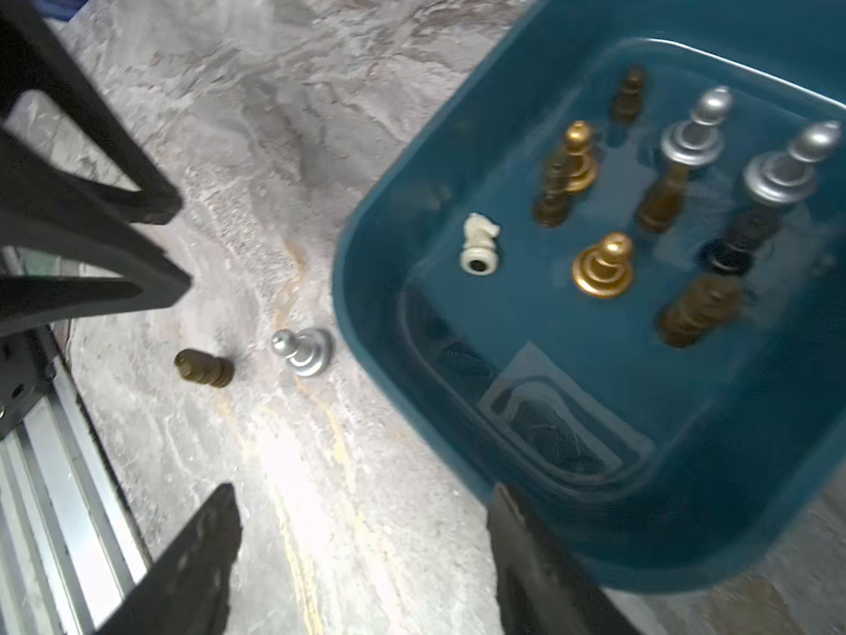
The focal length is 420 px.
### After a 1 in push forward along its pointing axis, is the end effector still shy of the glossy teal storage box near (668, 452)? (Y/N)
Y

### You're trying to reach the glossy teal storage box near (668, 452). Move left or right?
right

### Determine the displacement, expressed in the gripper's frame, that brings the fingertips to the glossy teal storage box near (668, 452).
right by 4.9 in, down by 2.1 in, forward by 2.5 in

